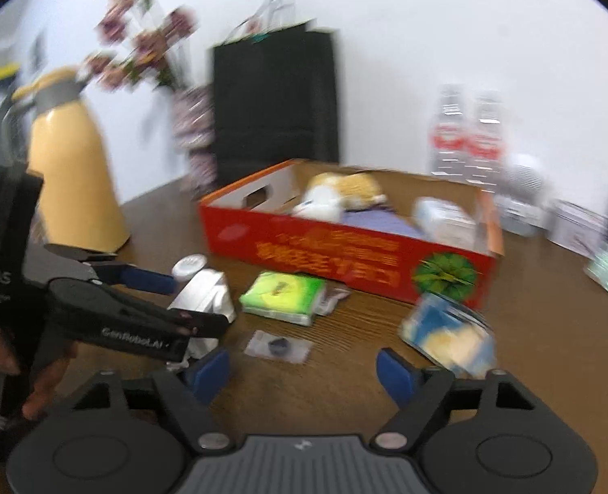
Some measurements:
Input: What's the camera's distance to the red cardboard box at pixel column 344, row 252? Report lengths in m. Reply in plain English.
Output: The red cardboard box at pixel column 344, row 252 has a depth from the camera of 0.276 m.
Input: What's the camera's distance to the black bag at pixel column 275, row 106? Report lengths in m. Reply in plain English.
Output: The black bag at pixel column 275, row 106 has a depth from the camera of 0.493 m.
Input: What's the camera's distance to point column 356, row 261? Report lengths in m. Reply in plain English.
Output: Point column 356, row 261 has a depth from the camera of 0.274 m.
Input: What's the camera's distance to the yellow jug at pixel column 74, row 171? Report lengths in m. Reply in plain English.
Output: The yellow jug at pixel column 74, row 171 has a depth from the camera of 0.323 m.
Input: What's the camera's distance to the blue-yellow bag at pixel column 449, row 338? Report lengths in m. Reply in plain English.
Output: The blue-yellow bag at pixel column 449, row 338 has a depth from the camera of 0.198 m.
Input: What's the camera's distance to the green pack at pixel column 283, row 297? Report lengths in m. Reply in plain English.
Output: The green pack at pixel column 283, row 297 has a depth from the camera of 0.256 m.
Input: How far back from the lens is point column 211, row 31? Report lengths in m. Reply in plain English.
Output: The camera's distance to point column 211, row 31 comes out to 0.584 m.
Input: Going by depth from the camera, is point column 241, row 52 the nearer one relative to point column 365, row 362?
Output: nope
